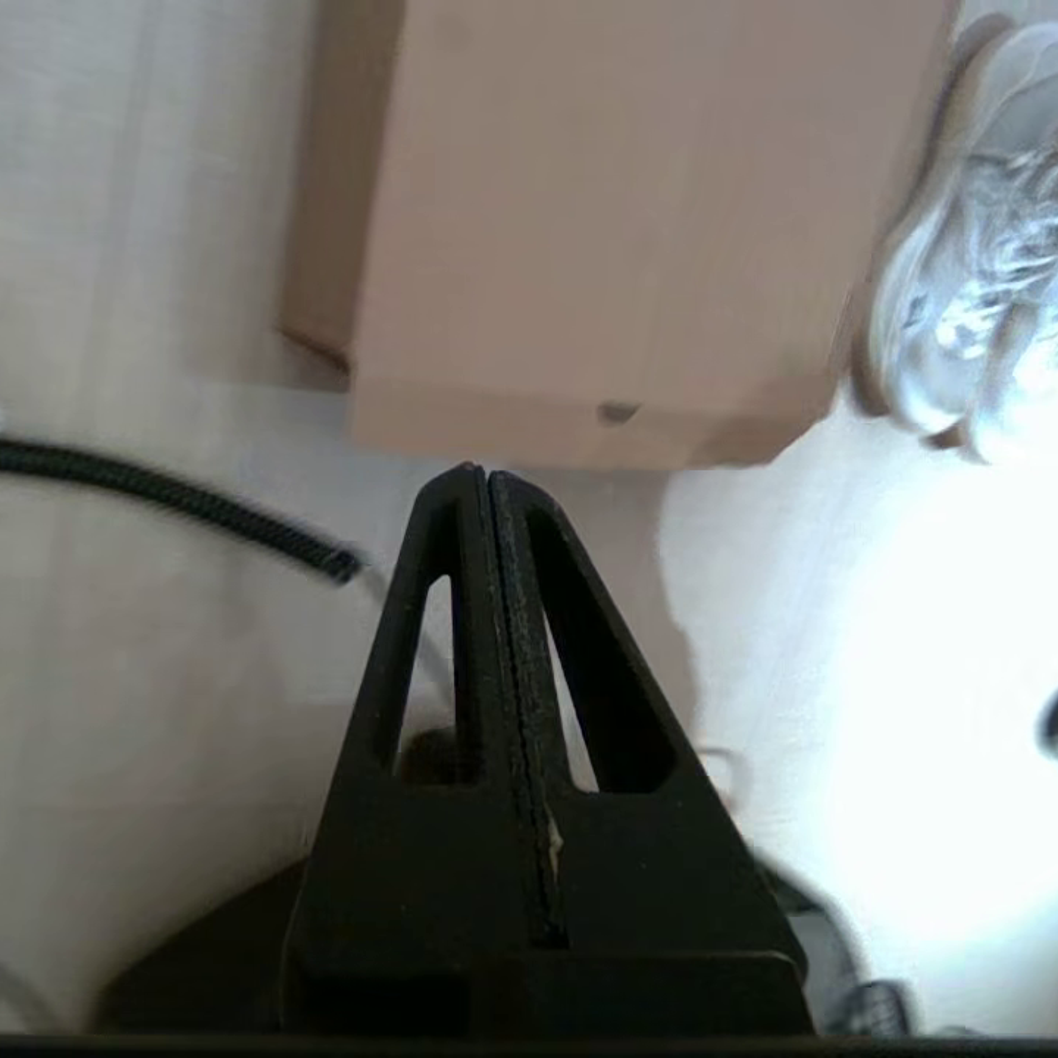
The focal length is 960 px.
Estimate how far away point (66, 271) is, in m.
0.51
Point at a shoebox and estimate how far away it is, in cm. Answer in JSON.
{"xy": [607, 178], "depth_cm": 48.0}
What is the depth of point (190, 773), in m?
0.64
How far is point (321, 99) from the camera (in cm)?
52.0
